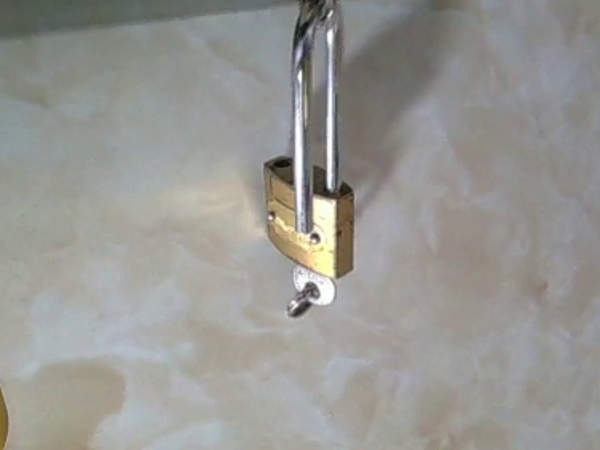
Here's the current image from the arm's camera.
Operator: Distance of point (591, 197) from camera < 800mm? True or false?
Robot: true
Operator: is point (278, 168) further away than 100mm from cam
True or false?
Robot: true
Operator: point (382, 442) or point (267, 150) nearer to camera
Robot: Point (267, 150) is nearer.
